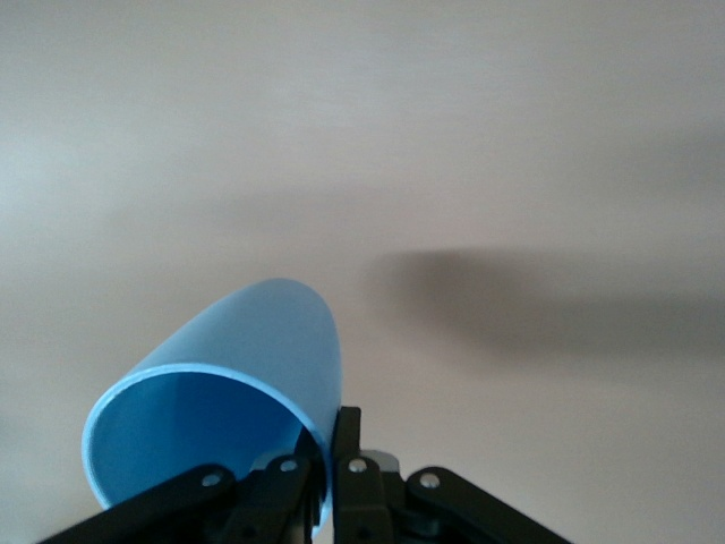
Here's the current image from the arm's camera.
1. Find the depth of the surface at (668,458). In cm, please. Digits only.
26.6
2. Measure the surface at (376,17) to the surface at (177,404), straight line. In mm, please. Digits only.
228
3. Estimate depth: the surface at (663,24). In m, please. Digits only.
0.200
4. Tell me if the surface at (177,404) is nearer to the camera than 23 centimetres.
yes
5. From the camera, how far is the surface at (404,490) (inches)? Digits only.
4.4
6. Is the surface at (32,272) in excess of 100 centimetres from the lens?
no
